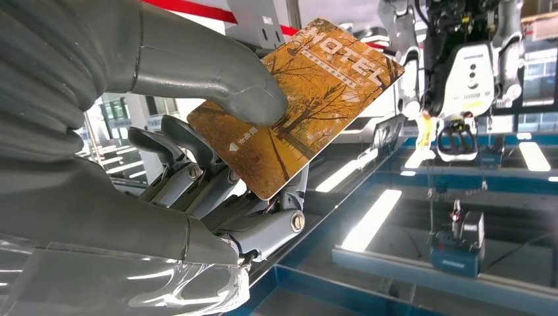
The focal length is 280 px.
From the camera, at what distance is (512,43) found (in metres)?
1.63

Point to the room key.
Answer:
[300,99]

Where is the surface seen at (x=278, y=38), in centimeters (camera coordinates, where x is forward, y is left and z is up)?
(128.1, 0.0, 55.6)

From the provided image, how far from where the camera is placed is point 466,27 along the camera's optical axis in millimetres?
1592

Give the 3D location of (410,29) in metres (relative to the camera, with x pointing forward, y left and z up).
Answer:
(1.600, -0.752, 0.752)

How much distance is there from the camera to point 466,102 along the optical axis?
5.248ft

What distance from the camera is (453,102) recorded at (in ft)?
5.27

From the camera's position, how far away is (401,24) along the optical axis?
1616 mm

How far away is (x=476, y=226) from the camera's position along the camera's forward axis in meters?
1.70

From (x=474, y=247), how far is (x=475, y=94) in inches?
36.41

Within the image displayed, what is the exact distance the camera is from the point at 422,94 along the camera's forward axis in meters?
1.72

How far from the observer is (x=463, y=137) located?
1.74 metres
